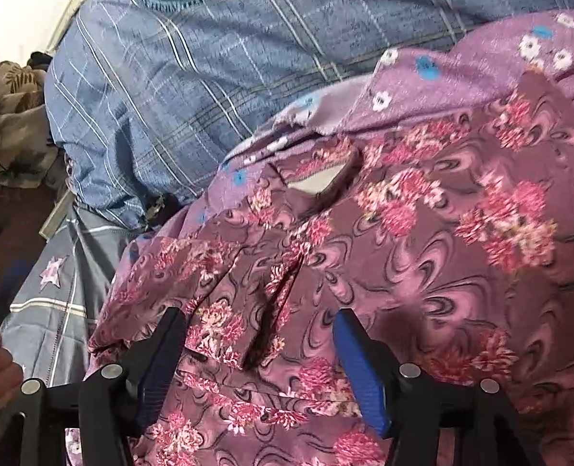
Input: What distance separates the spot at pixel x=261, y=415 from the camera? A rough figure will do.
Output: 15 cm.
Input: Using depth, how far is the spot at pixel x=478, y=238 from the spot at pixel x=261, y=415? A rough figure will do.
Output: 16 cm.
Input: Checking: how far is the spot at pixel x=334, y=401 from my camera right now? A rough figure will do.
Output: 13 cm.
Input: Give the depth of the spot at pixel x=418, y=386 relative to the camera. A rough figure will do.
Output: 7 cm.
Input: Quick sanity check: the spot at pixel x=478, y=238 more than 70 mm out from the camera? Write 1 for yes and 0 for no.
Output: 1
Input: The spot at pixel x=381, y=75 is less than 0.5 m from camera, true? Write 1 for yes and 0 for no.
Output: 1
